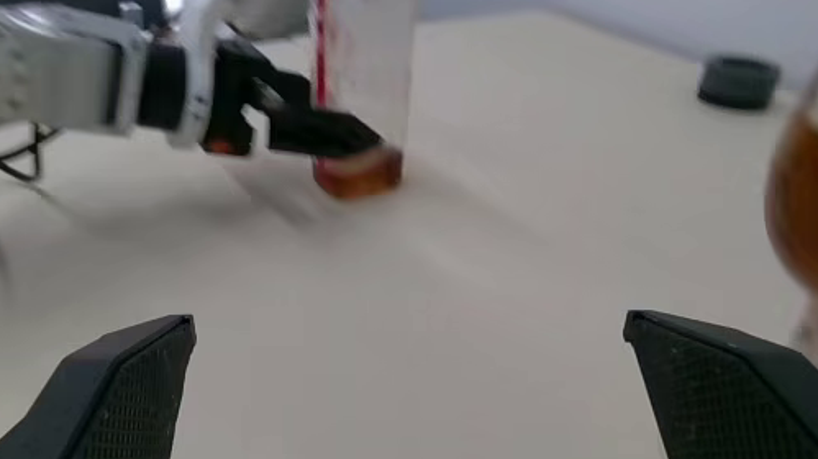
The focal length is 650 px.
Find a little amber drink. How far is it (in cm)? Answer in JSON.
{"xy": [359, 176], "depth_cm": 42.8}
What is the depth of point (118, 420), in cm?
7.3
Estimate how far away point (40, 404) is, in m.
0.070
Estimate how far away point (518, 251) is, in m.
0.387
